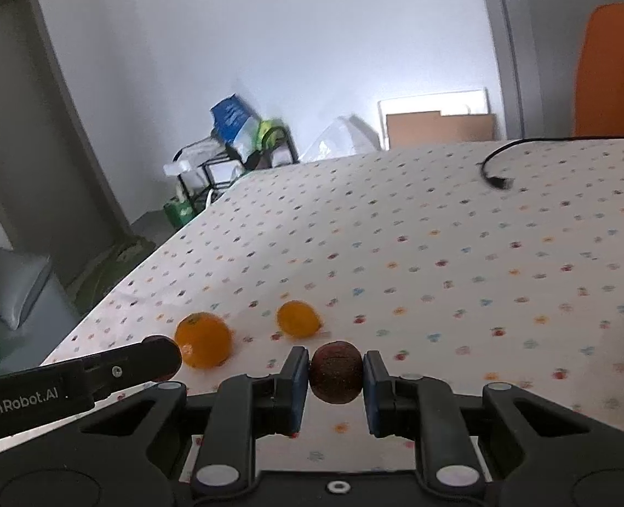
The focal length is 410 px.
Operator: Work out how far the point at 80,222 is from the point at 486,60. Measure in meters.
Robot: 2.49m
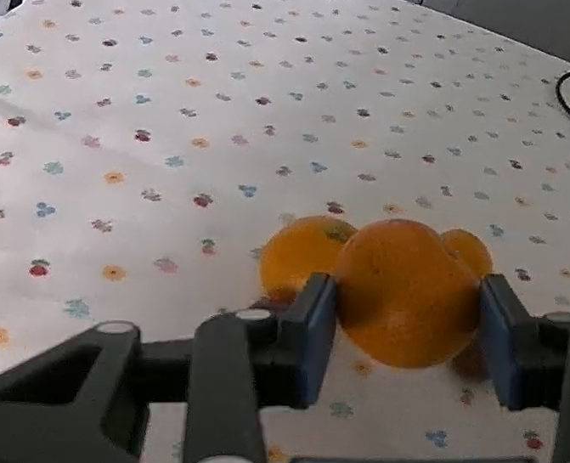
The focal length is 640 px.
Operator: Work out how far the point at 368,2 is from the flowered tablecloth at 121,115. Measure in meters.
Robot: 0.26m
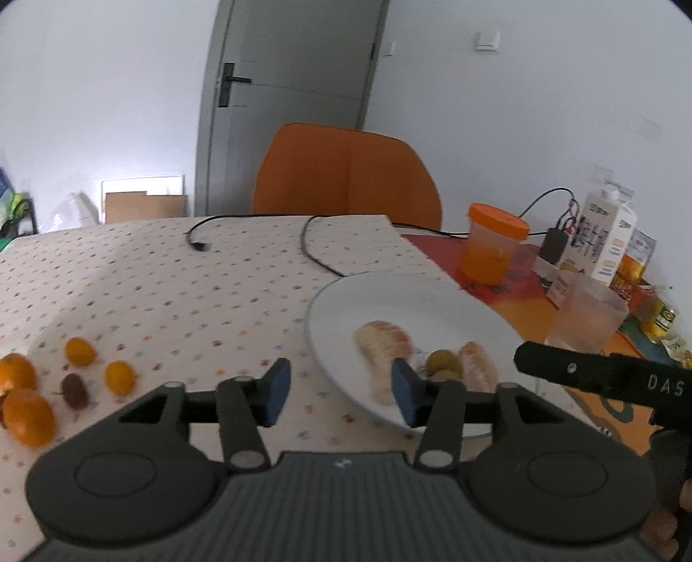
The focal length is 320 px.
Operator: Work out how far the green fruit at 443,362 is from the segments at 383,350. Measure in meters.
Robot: 0.05m
